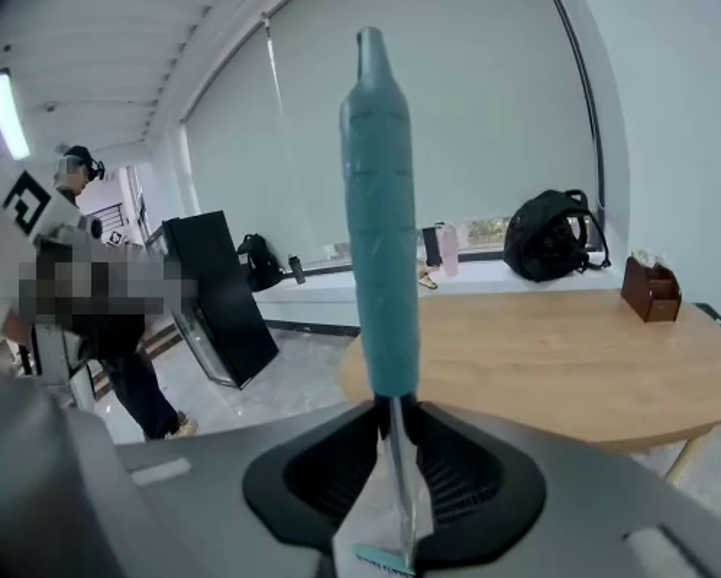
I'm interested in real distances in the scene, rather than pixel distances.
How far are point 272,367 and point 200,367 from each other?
2.848 ft

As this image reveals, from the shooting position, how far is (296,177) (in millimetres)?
1448

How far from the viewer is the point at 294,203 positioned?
5.089 feet

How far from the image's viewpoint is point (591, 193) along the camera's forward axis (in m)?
0.630

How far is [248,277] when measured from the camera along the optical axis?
6.166ft

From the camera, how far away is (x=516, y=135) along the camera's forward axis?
28.56 inches

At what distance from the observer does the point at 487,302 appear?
58.2cm

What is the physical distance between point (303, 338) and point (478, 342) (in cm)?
147.7

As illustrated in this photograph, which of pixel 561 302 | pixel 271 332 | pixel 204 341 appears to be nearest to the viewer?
pixel 561 302

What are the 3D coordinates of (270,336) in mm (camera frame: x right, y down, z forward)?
(-657, 337, 1539)

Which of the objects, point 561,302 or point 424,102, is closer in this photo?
point 561,302

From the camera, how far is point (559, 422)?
0.208 meters

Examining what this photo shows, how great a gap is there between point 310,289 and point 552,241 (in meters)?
1.403

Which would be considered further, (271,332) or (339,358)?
(271,332)

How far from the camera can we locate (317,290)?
148.6 cm

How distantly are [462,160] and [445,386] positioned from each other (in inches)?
40.60

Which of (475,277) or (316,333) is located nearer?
(475,277)

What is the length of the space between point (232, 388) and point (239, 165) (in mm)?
1753

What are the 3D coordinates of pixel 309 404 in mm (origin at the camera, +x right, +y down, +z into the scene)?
(-274, 578, 1031)

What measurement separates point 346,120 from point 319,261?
66.11 inches

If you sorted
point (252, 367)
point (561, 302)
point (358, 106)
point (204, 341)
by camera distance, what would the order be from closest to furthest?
point (358, 106), point (561, 302), point (204, 341), point (252, 367)

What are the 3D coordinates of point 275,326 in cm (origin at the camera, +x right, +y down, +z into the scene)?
(-80.1, 34.6, 202.4)

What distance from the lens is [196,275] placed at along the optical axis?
1109mm
